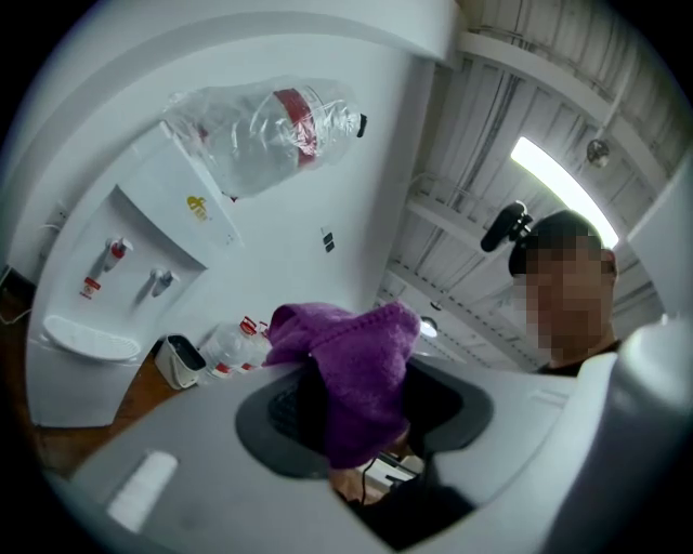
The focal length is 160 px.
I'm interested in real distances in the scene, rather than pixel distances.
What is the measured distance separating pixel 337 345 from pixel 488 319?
3968 mm

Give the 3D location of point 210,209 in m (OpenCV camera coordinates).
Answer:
(-0.251, -0.120, 0.225)

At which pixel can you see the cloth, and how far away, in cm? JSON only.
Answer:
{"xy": [353, 368], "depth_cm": 8.4}

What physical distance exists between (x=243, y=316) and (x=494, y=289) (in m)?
3.376

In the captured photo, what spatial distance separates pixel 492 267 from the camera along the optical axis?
2.024 metres

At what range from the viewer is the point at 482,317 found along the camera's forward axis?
9.375ft

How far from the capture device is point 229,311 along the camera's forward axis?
0.920m

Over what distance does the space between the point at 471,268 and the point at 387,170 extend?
6.848 ft

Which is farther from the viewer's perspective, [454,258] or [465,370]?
[454,258]

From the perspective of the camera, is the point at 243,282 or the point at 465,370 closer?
the point at 465,370

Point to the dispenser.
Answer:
(119, 282)

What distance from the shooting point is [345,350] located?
8.6 cm

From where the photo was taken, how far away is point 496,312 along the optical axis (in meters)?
2.474

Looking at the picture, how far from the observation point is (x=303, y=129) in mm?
286

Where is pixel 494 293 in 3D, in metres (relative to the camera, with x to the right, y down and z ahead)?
(2.422, 0.296, 2.275)

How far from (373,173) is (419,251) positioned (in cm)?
206.9

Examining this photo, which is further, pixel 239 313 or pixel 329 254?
pixel 329 254

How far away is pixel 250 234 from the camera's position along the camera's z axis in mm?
783

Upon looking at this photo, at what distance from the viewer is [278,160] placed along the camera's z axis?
0.982 feet
